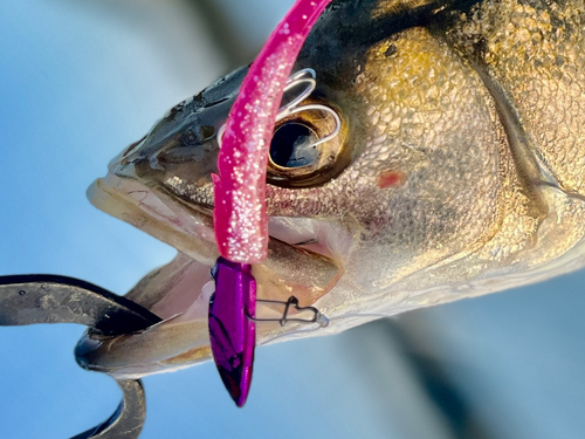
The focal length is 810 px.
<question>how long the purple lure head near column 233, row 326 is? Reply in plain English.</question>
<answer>The object referred to as the purple lure head near column 233, row 326 is roughly 0.025 m long.</answer>
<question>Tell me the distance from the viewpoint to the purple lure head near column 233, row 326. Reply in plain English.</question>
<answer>In this image, the depth of the purple lure head near column 233, row 326 is roughly 0.138 m.</answer>
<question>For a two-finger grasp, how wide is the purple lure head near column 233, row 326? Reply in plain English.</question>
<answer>The purple lure head near column 233, row 326 measures 0.008 m across.</answer>
